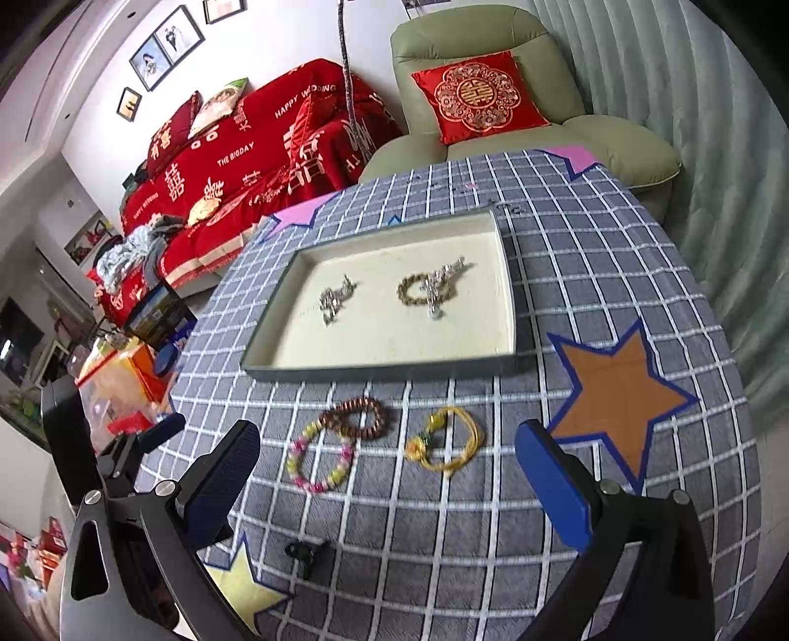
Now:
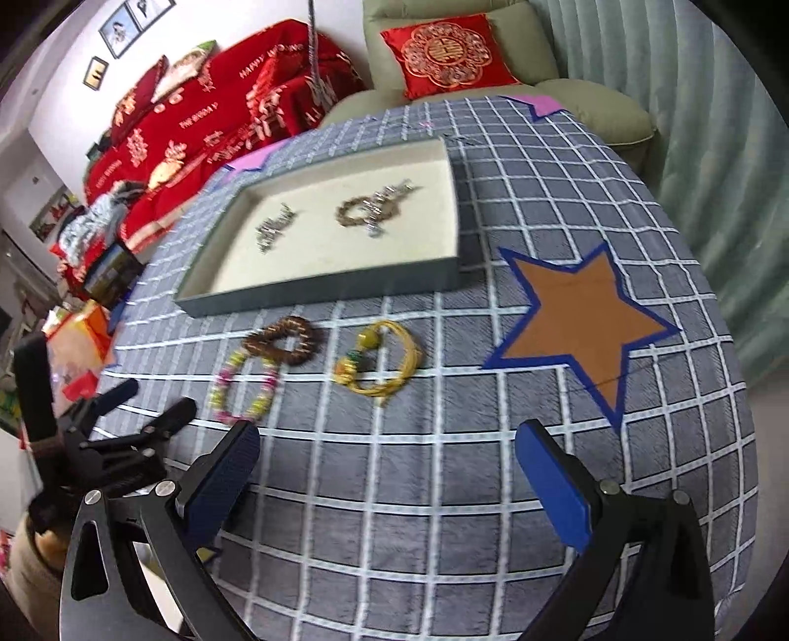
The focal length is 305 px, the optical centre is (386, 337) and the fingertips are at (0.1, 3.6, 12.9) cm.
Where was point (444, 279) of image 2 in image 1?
[502, 368]
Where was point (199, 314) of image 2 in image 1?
[265, 379]
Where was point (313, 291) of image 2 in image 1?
[382, 372]
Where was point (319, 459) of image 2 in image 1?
[393, 521]
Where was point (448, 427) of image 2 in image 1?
[503, 496]
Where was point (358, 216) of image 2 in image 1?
[419, 296]
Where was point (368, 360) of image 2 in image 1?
[437, 439]
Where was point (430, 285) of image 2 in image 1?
[490, 372]
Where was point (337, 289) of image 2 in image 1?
[404, 370]
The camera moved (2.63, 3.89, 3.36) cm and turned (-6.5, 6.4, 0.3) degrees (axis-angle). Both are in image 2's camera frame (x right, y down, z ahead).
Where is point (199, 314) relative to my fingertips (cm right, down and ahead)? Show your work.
Same point in image 1: (265, 379)
Lens distortion: too large to triangulate
Depth by eye ≈ 28.3 cm
Right of the camera ≈ -20.1 cm
Down from the camera ≈ -2.5 cm
Offset = (right, down, depth) - fingertips = (-20.1, -2.5, 28.3) - (0.1, 3.6, 12.9) = (-20.2, -6.1, 15.4) cm
Between the fingers? no
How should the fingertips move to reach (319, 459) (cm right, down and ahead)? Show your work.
Same point in image 1: (393, 521)
Lens distortion: too large to triangulate
Depth by eye ≈ 18.2 cm
Right of the camera ≈ -4.3 cm
Down from the camera ≈ 7.9 cm
Offset = (right, down, depth) - fingertips = (-4.3, 7.9, 18.2) - (0.1, 3.6, 12.9) = (-4.4, 4.3, 5.3) cm
Between the fingers? no
